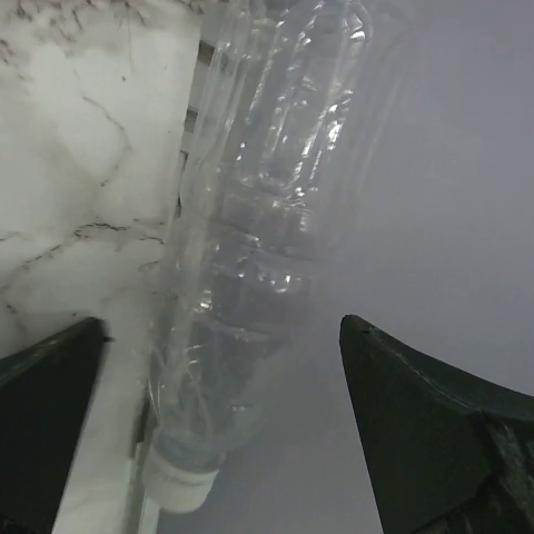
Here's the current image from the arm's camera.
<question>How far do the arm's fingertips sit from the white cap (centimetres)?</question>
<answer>Roughly 7.3 cm.</answer>
